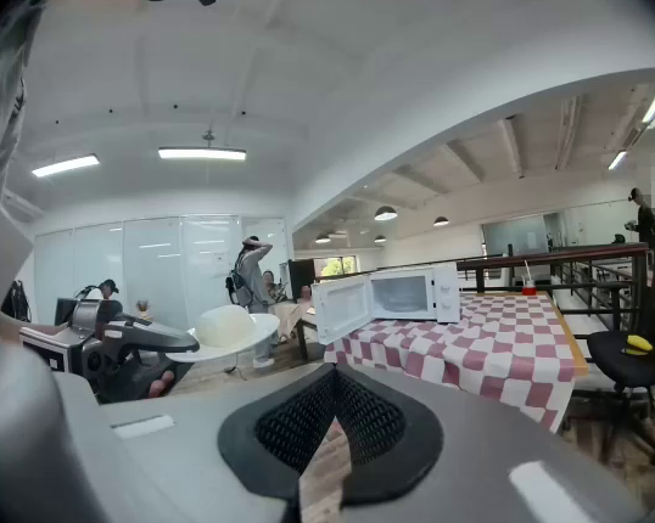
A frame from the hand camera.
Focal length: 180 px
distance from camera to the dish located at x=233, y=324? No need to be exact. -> About 0.2 metres
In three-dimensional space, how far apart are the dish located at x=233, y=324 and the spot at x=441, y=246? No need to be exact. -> About 6.5 metres
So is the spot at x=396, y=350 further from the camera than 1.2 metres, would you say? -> No
